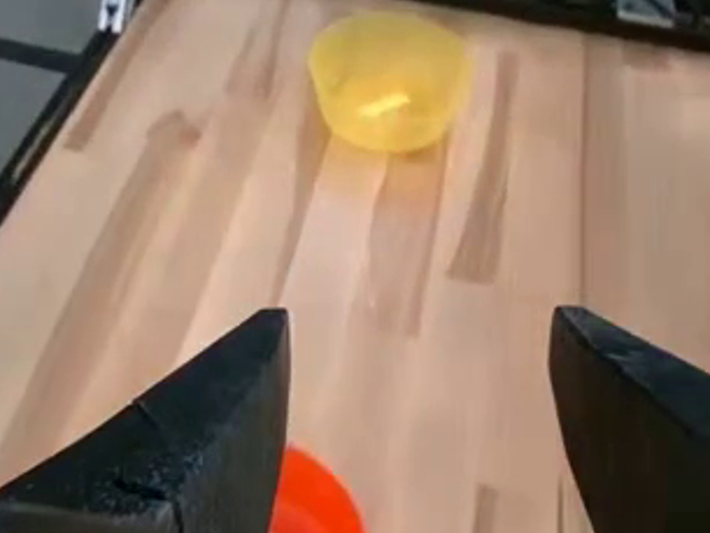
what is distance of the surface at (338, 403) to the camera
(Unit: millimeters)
Maybe 432 millimeters.
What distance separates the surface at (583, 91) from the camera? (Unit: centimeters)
It's 59.7 centimeters away.
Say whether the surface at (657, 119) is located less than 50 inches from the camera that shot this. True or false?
true
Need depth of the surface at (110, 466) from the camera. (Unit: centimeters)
Around 6.5 centimeters.
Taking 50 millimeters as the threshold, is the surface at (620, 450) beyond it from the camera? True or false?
true
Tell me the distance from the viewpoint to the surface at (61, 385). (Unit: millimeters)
The surface at (61, 385) sits about 427 millimeters away.
